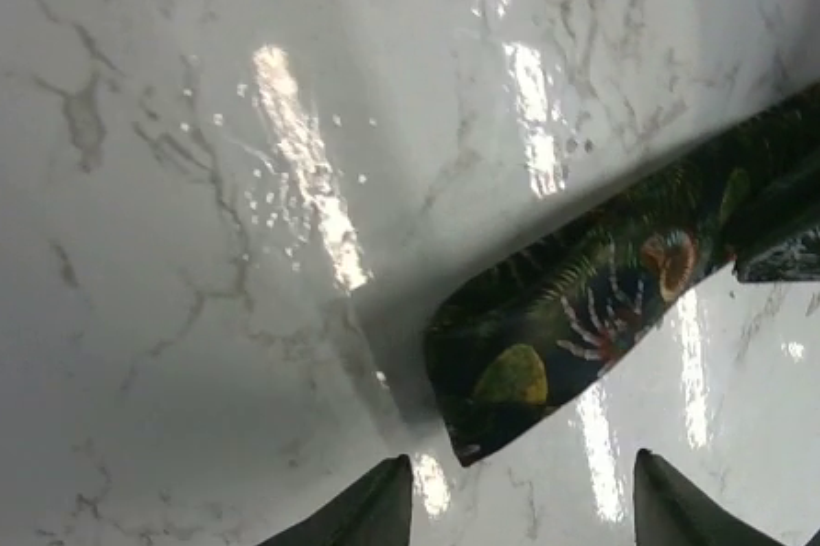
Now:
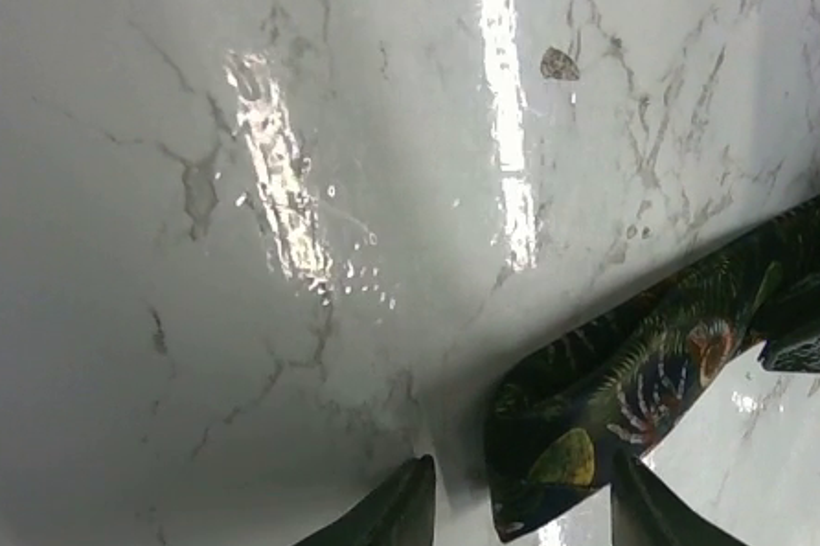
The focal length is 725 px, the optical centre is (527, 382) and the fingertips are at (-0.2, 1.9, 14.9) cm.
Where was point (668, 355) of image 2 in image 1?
[621, 269]
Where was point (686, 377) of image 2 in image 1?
[644, 291]
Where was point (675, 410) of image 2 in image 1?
[635, 325]
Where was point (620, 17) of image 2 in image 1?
out of view
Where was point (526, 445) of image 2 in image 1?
[465, 363]
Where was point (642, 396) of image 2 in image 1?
[594, 311]
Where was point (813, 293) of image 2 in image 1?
[781, 196]
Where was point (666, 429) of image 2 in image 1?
[626, 345]
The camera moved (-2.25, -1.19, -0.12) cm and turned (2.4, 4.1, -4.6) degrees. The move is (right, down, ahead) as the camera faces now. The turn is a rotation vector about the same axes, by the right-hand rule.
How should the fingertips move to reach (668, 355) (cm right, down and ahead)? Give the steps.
Same point in image 1: (621, 269)
Lens distortion: small
With the camera's turn undone = (621, 269) rotated by (-2.4, -4.1, 4.6) degrees = (576, 306)
Shift in x = 576 − 668 = -92 px
Pixels from centre = 576 − 527 = 49 px
Depth = (focal length × move right − pixels from centre × move ahead) ÷ shift = (725 × (-2.25) − 49 × (-0.12)) ÷ (-92) = (-1631.25 − (-5.88)) ÷ (-92) = -1625.37 ÷ (-92) = 17.7 cm
Right of the camera = (x − centre x) × depth ÷ focal length = (668 − 527) × 17.7 ÷ 725 = 3.4 cm
Down from the camera = (y − centre y) × depth ÷ focal length = (355 − 382) × 17.7 ÷ 725 = -0.7 cm
From the fingertips = (right, down, depth) − fingertips = (3.4, -0.7, 17.7) − (-0.2, 1.9, 14.9) = (3.6, -2.6, 2.8) cm
If I closed now, would that point be between the fingertips? no
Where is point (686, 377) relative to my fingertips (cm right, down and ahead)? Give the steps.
Same point in image 1: (644, 291)
Lens distortion: small
With the camera's turn undone = (644, 291) rotated by (-2.4, -4.1, 4.6) degrees = (597, 330)
Shift in x = 597 − 686 = -89 px
Pixels from centre = 597 − 527 = 70 px
Depth = (focal length × move right − pixels from centre × move ahead) ÷ shift = (725 × (-2.25) − 70 × (-0.12)) ÷ (-89) = (-1631.25 − (-8.4)) ÷ (-89) = -1622.85 ÷ (-89) = 18.2 cm
Right of the camera = (x − centre x) × depth ÷ focal length = (686 − 527) × 18.2 ÷ 725 = 4.0 cm
Down from the camera = (y − centre y) × depth ÷ focal length = (377 − 382) × 18.2 ÷ 725 = -0.1 cm
From the fingertips = (right, down, depth) − fingertips = (4.0, -0.1, 18.2) − (-0.2, 1.9, 14.9) = (4.2, -2.0, 3.3) cm
If I closed now, would that point be between the fingertips? no
